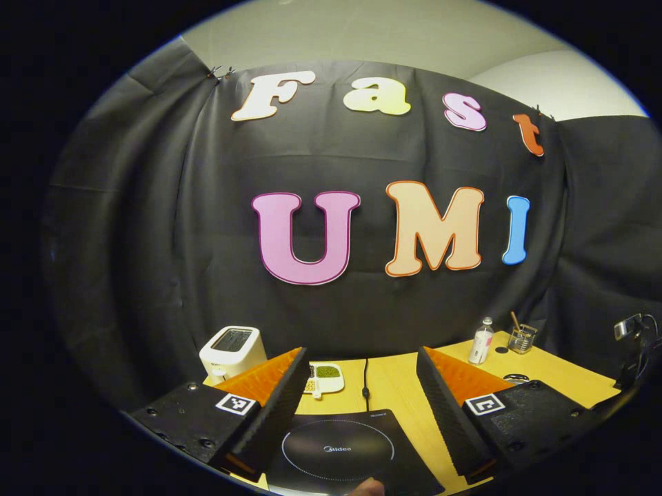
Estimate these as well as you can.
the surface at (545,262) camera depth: 61 centimetres
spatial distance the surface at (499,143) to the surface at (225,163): 97 centimetres
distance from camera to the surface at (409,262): 59 centimetres
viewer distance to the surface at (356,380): 50 centimetres
